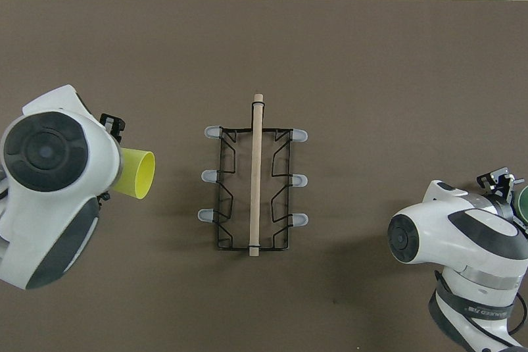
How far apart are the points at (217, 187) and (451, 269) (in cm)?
42.6
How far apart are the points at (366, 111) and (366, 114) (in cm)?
0.5
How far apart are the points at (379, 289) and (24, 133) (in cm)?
67.1
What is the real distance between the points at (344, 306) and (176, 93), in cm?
51.7
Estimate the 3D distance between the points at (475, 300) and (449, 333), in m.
0.065
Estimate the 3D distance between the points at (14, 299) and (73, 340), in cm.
13.5
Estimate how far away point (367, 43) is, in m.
0.889
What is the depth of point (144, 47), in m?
0.890
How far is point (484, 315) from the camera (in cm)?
59.7
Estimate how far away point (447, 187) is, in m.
0.750
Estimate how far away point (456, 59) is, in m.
0.882
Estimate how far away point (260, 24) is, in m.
0.893
